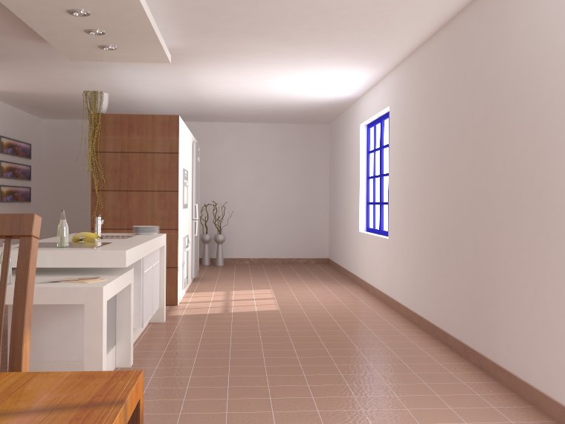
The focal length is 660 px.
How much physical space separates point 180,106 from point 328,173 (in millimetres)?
3233

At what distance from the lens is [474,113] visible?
4503 mm

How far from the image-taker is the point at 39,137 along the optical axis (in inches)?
445

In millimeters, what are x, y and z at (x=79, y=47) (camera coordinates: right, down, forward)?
(-1678, -1359, 5488)

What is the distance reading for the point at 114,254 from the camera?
3930 mm

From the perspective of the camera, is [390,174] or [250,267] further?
[250,267]

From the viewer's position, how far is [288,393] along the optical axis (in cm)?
379

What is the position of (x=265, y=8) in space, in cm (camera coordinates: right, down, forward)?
(-13, -148, 478)

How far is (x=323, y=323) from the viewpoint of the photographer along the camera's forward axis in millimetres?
5943

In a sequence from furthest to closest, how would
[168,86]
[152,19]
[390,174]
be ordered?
1. [168,86]
2. [390,174]
3. [152,19]

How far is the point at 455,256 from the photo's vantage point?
490 centimetres

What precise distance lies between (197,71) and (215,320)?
108 inches

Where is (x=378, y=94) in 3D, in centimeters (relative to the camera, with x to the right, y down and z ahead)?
(112, -137, 763)

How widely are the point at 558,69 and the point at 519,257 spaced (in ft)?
3.56

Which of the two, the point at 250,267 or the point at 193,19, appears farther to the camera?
the point at 250,267

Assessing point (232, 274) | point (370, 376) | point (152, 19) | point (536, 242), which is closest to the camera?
point (536, 242)

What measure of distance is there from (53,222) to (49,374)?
1071cm

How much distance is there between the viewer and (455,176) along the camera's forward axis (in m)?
4.90

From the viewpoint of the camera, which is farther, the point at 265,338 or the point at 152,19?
the point at 265,338

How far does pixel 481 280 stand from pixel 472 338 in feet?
1.48

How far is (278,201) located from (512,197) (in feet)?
26.3

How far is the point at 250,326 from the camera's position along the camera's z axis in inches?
229

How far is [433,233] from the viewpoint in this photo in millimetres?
5444
